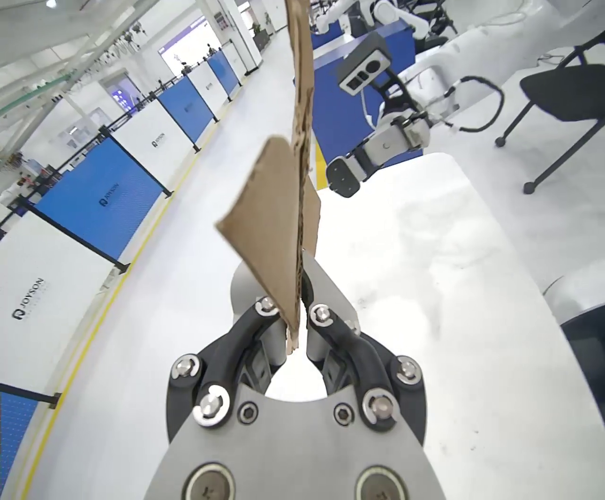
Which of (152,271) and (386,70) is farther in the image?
(152,271)

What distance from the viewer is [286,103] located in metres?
3.605

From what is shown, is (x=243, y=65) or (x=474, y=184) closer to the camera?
(x=474, y=184)

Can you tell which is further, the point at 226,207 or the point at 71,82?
the point at 71,82

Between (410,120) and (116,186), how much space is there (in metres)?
3.416

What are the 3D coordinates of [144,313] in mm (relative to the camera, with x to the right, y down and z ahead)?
(-1300, 502, 1926)

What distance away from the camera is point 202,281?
186.9cm

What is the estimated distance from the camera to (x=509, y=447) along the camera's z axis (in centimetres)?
25.1

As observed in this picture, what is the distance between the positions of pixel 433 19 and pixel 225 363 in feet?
12.584

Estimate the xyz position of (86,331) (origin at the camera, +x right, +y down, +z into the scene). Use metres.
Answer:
(-1.919, 0.698, 1.979)

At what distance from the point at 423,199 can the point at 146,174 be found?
3.652 m

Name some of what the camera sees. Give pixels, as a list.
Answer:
- carton (279, 223)

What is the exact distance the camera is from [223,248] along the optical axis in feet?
6.591

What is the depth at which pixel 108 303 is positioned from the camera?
221.3 centimetres

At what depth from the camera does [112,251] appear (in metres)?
2.518

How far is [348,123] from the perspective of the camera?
136.4cm

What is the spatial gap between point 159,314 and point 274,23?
318.55 inches

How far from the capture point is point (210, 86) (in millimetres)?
4962
